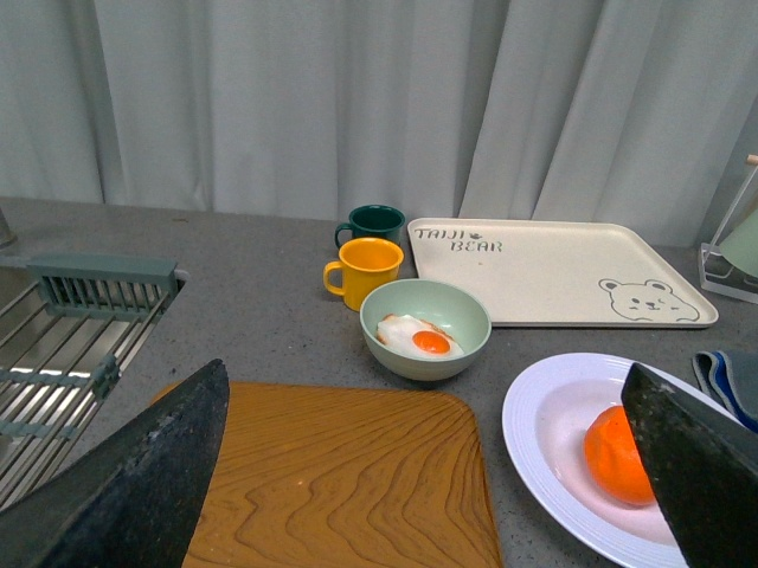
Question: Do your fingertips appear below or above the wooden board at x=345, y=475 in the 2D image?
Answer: Above

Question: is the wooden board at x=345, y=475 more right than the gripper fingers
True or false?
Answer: False

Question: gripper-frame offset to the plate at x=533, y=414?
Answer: Right: 128 mm; down: 237 mm; forward: 227 mm

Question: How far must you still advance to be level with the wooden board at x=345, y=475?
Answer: 171 mm

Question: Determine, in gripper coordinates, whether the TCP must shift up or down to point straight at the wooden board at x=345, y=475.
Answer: Down

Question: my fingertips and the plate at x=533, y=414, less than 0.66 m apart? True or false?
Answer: True

